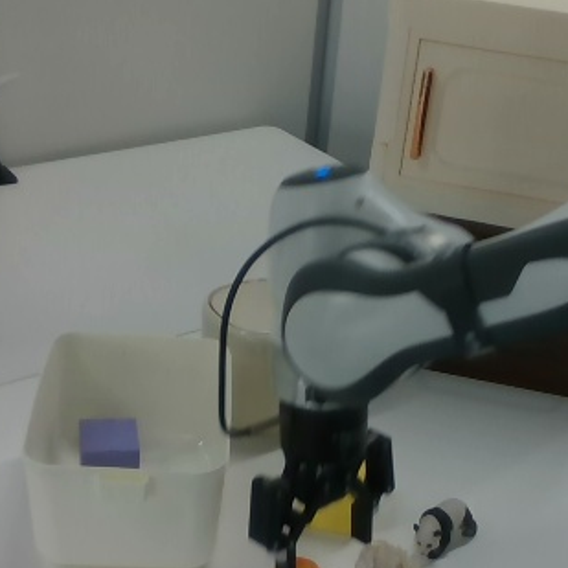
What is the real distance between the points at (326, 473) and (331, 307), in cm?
24.9
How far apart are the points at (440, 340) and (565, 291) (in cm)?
8.6
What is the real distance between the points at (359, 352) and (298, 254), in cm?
13.8
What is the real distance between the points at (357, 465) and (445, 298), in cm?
30.7
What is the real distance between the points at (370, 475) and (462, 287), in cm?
36.1
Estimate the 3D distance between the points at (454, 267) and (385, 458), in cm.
33.4
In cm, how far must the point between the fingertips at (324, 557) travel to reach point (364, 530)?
4.6
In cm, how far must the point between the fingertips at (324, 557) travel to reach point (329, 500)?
6.6
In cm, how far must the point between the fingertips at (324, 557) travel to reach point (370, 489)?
7.5
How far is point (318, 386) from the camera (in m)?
0.753
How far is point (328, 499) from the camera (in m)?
0.953
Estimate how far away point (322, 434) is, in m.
0.898
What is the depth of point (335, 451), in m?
0.905
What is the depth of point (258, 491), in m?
0.917
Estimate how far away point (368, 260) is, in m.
0.746
